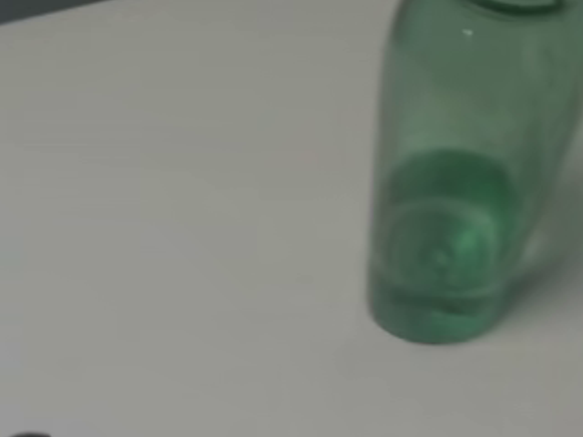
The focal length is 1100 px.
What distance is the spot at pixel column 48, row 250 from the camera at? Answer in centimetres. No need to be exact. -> 45 centimetres
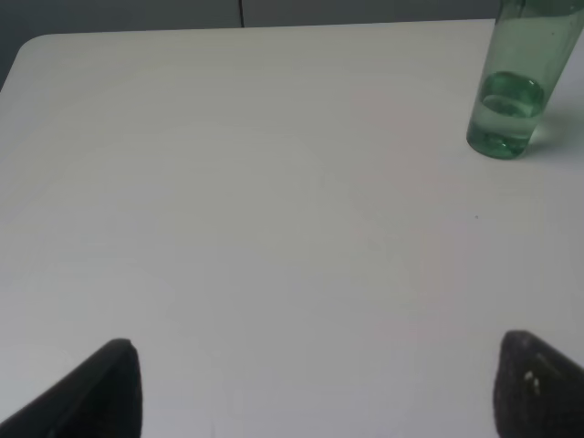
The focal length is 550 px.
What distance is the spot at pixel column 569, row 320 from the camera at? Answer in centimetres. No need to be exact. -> 40 centimetres
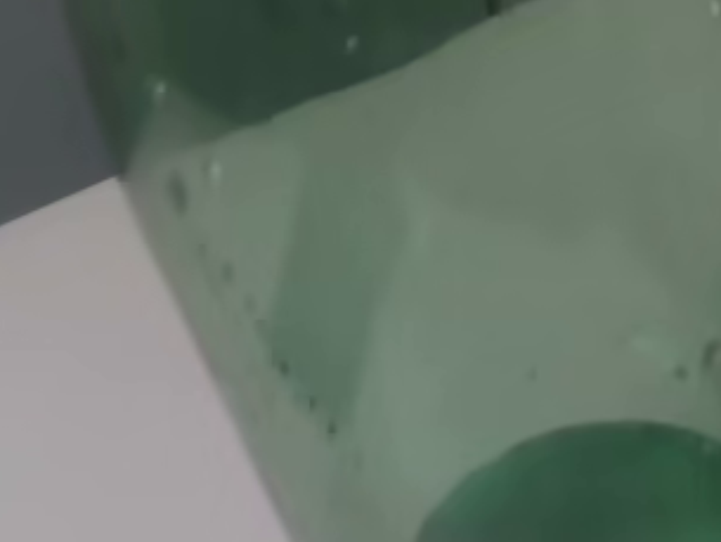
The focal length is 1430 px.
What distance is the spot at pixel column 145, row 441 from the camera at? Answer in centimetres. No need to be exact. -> 28 centimetres
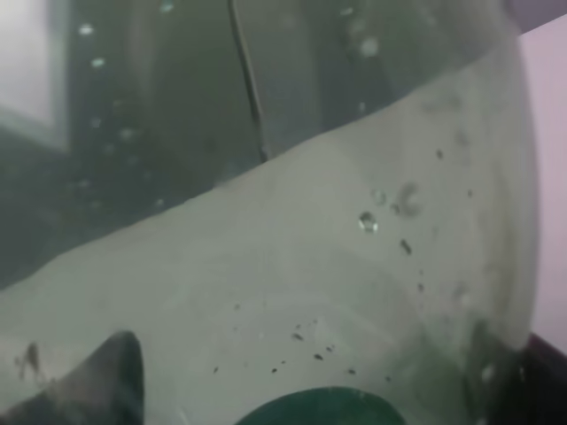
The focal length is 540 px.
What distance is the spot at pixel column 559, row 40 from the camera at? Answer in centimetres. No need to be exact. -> 35 centimetres
